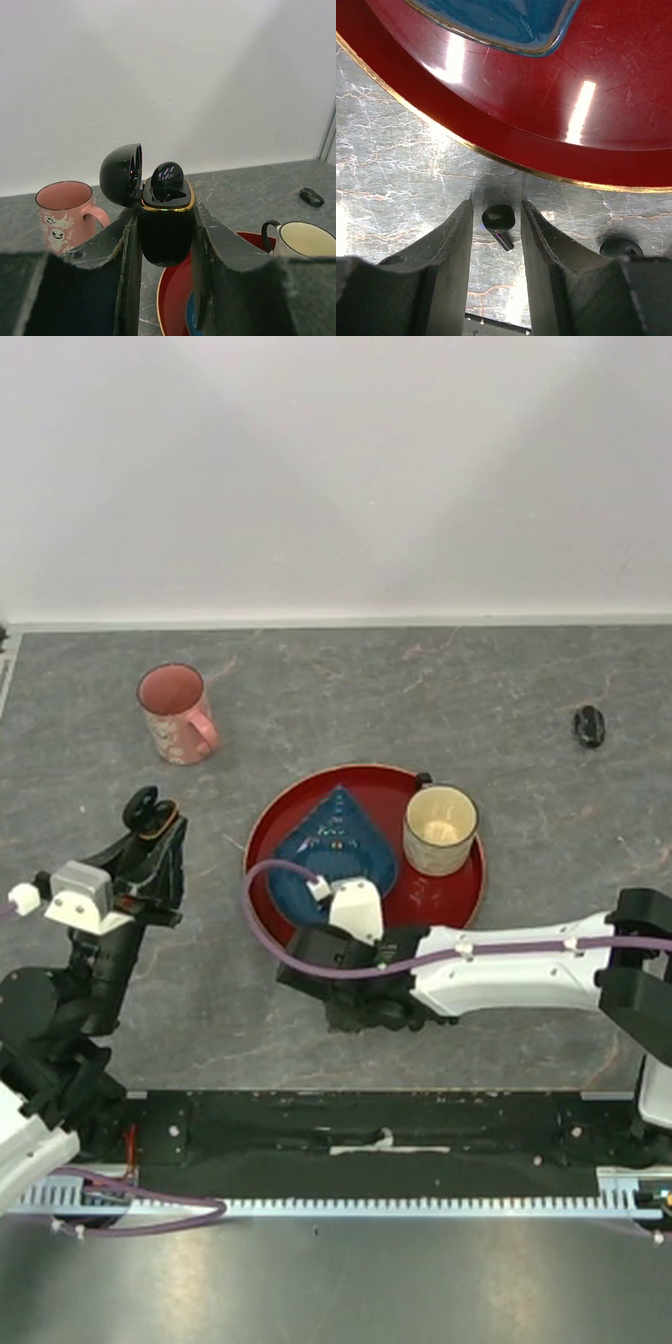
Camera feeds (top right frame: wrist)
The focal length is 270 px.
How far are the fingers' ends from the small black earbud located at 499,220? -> approx 0.8 cm
